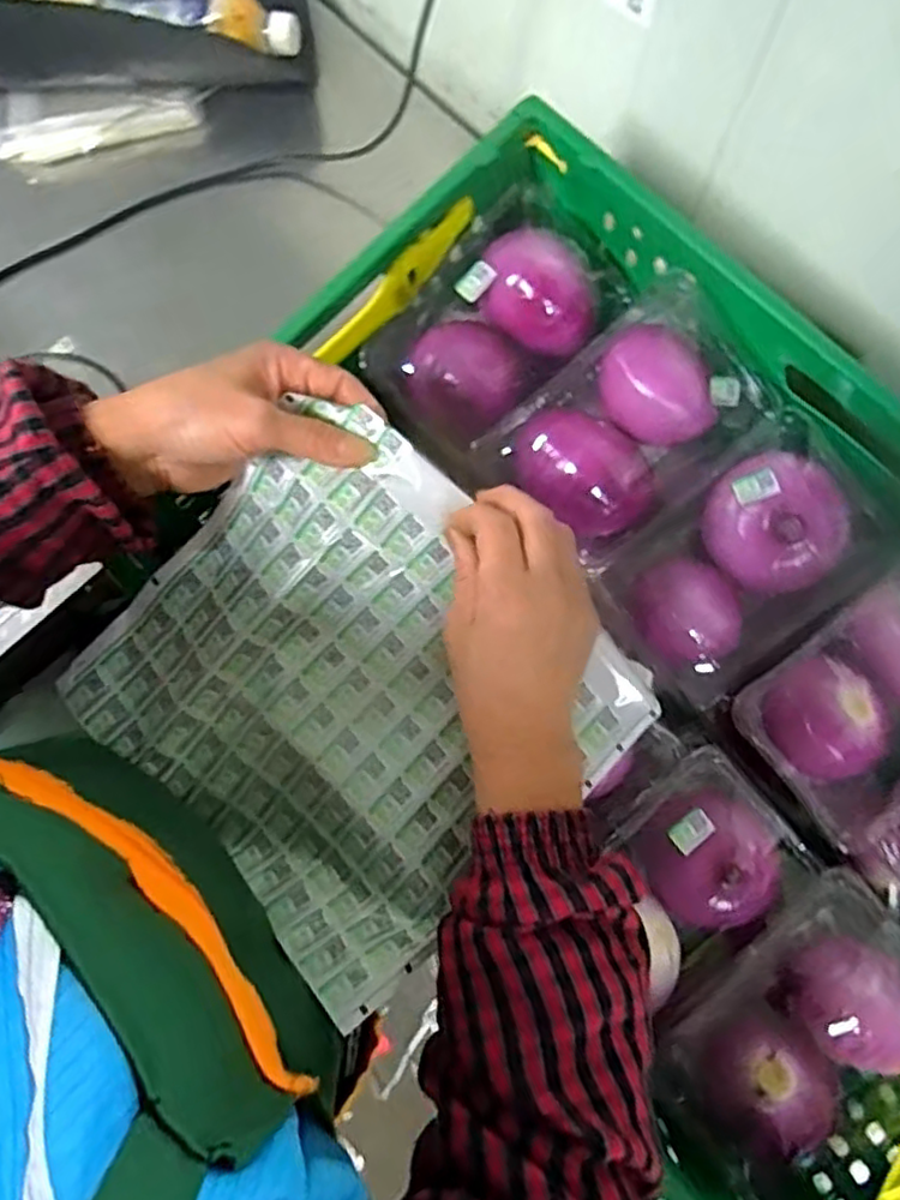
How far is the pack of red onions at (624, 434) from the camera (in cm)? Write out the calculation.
Edges: (487, 475), (698, 285)
Real size ≈ 18.6 cm
Size in the image = sqrt((698 - 487)^2 + (475 - 285)^2) = 284 px
Focal length ≈ 770 px
Depth = focal length * real size / size in the image = 770 * 18.6 / 284 = 50.4 cm
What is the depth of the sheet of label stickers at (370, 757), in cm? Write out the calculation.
Edges: (292, 396), (643, 735)
Real size ≈ 26.9 cm
Size in the image = sqrt((643 - 292)^2 + (735 - 396)^2) = 488 px
Depth = focal length * real size / size in the image = 770 * 26.9 / 488 = 42.4 cm
